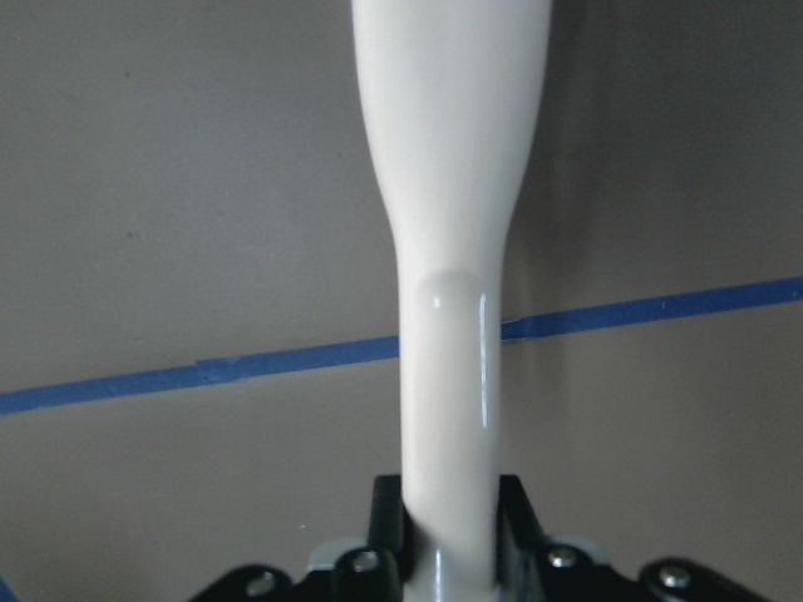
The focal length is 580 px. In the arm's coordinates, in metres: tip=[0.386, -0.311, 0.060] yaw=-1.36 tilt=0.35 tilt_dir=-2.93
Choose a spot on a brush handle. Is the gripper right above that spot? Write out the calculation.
Brush handle: pixel (449, 69)
Where the gripper would land: (435, 379)
Error right in the image ≈ -0.001 m
Error up in the image ≈ 0.114 m
Image right, in the arm's axes = (cos(yaw), sin(yaw)) = (cos(-1.36), sin(-1.36)) = (0.209, -0.978)
Image up, in the arm's axes = (-sin(yaw), cos(yaw)) = (0.978, 0.209)
Move = error right × image right + error up × image up = -0.001 × (0.209, -0.978) + 0.114 × (0.978, 0.209) = (0.111, 0.025) m
New position = tip + move = (0.386, -0.311) + (0.111, 0.025) = (0.497, -0.286) m
Distance to move = √(0.111² + 0.025²) = 0.114 m
Lined up (within 0.02 m)? 0.114 ≥ 0.02, so no
